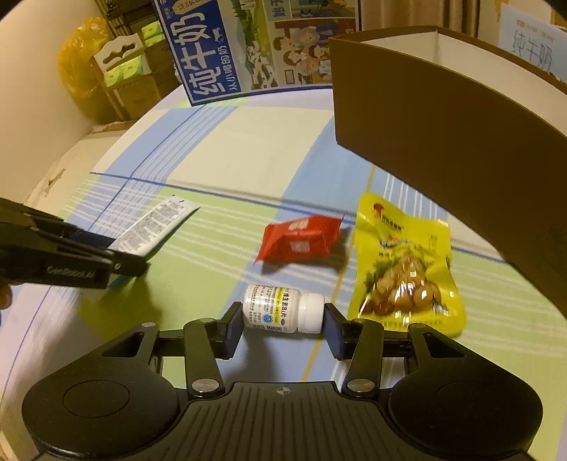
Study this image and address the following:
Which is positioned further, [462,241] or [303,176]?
[303,176]

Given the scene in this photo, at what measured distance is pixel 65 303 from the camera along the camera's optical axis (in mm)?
204

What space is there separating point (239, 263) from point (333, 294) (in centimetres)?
7.6

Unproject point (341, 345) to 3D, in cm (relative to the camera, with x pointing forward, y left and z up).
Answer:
(9.6, -2.3, -3.9)

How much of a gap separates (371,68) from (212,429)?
0.228 meters

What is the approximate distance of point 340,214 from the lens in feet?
0.710

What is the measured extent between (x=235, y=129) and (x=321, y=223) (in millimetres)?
213

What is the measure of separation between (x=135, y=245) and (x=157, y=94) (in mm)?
1043

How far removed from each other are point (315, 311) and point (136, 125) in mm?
463

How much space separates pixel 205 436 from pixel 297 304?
9.8 cm

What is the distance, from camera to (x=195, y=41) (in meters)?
0.284

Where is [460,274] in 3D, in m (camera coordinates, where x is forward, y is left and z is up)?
(0.169, -0.135, -0.022)

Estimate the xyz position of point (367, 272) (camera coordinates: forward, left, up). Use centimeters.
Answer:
(16.7, -5.5, -1.8)

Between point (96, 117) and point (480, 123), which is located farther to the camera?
point (96, 117)

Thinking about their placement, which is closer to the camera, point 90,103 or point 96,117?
point 90,103

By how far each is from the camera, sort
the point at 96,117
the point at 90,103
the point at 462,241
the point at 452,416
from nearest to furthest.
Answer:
the point at 452,416
the point at 462,241
the point at 90,103
the point at 96,117

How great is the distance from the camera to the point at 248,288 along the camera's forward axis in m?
0.143

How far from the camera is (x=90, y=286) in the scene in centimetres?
13.1

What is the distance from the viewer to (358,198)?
223mm

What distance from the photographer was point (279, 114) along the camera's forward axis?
32.2cm

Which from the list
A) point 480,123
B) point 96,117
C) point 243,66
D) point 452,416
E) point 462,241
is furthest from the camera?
point 96,117

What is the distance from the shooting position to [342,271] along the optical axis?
188mm

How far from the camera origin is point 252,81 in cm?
34.7
